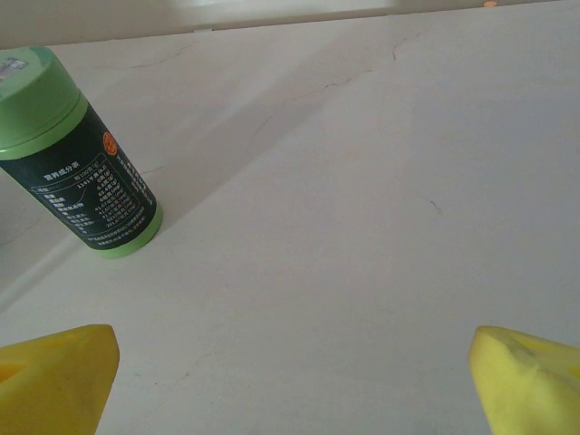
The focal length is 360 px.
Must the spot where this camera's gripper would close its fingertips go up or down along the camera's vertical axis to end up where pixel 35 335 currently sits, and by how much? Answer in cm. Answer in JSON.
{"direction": "down", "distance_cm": 3.0}

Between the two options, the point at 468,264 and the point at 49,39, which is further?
the point at 49,39

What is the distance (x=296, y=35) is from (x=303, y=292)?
0.28 m

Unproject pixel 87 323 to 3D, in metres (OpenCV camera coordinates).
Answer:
(-0.108, 0.057, 0.189)

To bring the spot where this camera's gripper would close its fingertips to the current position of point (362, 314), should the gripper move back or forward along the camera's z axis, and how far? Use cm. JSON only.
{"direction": "forward", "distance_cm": 7.4}

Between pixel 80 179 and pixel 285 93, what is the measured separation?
178mm

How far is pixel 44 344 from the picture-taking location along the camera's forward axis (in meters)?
0.08

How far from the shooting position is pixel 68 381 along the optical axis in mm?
75

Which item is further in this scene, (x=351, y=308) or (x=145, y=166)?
(x=145, y=166)

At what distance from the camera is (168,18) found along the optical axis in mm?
416

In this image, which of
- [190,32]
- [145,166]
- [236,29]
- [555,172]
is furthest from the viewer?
[190,32]

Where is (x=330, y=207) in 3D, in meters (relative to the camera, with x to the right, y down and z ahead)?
(0.025, -0.006, 0.211)

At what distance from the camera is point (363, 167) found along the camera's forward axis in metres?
0.23

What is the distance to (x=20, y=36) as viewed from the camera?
46.6 cm

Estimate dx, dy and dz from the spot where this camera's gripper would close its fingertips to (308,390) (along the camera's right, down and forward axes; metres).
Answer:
(0.007, 0.040, 0.057)

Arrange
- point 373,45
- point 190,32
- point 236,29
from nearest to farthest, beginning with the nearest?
point 373,45
point 236,29
point 190,32

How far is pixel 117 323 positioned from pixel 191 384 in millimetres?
56

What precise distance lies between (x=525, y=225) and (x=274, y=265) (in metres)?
0.13

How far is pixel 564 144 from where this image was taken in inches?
8.32

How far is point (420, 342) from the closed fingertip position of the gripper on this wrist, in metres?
0.09

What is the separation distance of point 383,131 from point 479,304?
131 millimetres

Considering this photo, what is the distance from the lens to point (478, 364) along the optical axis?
9.0 centimetres

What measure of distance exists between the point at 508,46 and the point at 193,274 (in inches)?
11.70

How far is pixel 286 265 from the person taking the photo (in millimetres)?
191

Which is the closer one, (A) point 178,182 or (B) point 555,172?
(B) point 555,172

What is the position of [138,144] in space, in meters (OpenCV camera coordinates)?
(-0.120, -0.058, 0.283)

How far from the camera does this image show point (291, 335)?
0.17 meters
